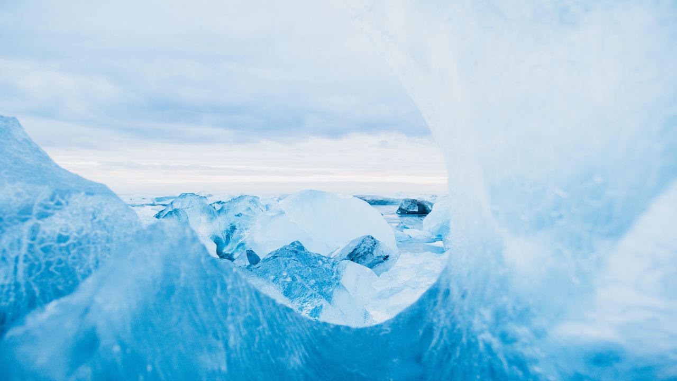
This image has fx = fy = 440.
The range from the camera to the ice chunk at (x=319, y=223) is 2.68m.
